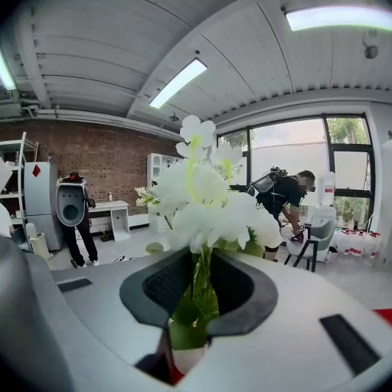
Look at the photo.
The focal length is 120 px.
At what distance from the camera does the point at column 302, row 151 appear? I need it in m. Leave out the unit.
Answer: 1.72
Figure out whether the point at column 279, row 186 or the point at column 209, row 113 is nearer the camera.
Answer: point at column 279, row 186
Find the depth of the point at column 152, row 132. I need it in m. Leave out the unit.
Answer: 2.76
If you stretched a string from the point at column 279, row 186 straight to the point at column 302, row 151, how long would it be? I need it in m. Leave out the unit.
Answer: 1.65
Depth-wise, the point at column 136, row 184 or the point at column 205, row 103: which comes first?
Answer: point at column 205, row 103
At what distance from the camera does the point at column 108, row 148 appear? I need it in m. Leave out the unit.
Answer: 2.25
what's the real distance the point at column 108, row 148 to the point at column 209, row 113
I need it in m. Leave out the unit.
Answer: 2.60
